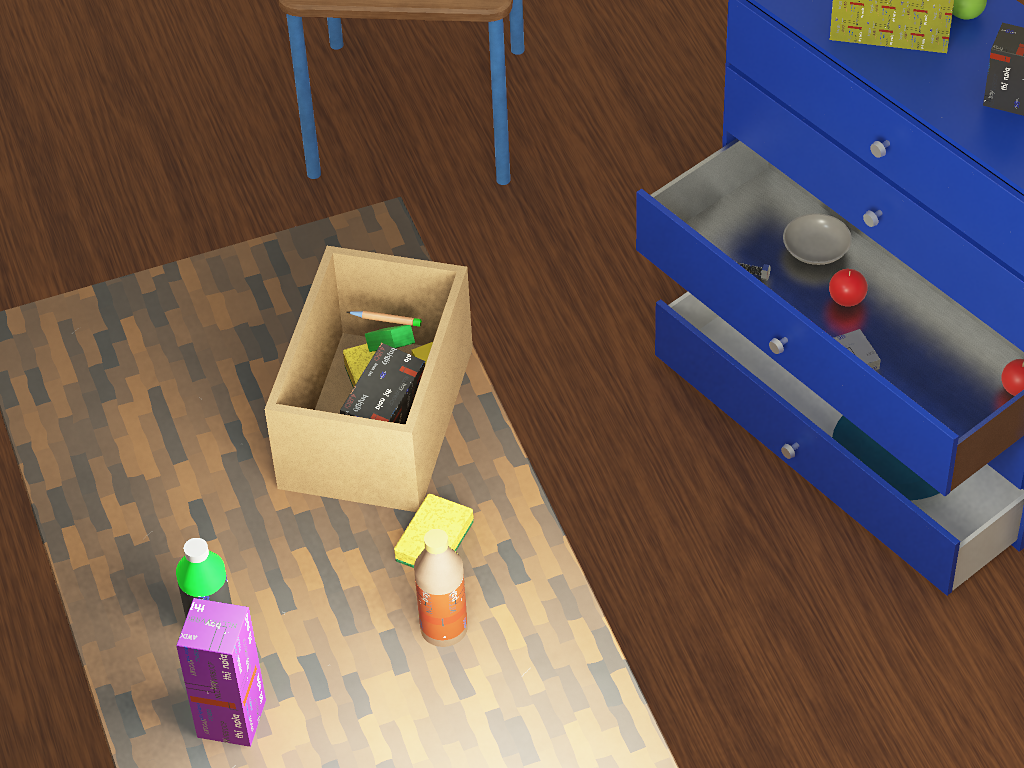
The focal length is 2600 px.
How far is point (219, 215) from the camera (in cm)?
514.2
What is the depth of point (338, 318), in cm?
368.1
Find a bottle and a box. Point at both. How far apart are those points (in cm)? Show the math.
Bottle: pixel (440, 591), depth: about 327.4 cm
Box: pixel (221, 671), depth: about 315.6 cm
Gap across the image: about 27.6 cm
Depth gap = 327.4 - 315.6 = 11.8 cm
Distance = sqrt(gap across the image^2 + depth gap^2) = sqrt(27.6^2 + 11.8^2) = 30.0 cm
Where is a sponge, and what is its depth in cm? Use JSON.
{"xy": [433, 518], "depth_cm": 346.8}
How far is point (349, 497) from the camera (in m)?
3.521
